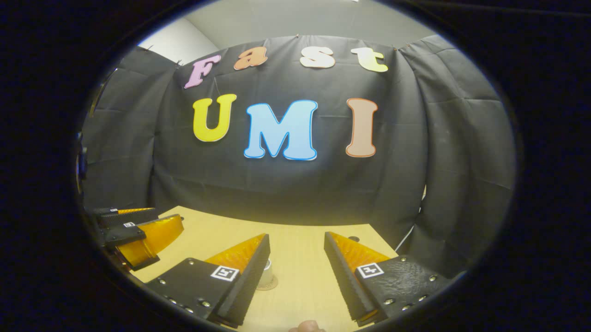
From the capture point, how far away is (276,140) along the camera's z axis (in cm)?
65.9

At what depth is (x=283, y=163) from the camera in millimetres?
665

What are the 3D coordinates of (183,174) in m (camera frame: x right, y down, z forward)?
(-0.686, 0.026, 0.717)

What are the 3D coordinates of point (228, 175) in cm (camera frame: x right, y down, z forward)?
(-34.3, 3.2, 69.9)

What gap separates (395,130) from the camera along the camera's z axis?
569mm

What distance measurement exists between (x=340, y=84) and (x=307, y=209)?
727 millimetres

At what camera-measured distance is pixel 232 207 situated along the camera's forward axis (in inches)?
27.93

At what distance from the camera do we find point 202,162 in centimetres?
70.7

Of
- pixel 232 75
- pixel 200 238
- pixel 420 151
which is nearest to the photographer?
pixel 200 238

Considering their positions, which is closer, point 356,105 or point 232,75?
point 356,105

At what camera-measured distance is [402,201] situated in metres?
0.558

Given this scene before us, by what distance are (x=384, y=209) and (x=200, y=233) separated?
85.5 cm

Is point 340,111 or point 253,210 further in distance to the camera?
point 253,210

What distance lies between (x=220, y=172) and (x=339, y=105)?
2.293 feet

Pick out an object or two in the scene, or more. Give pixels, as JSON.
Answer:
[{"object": "round brown coaster", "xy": [269, 286]}]

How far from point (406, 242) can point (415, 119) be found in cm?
71.3

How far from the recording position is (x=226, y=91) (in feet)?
2.258

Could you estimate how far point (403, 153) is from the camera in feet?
1.825
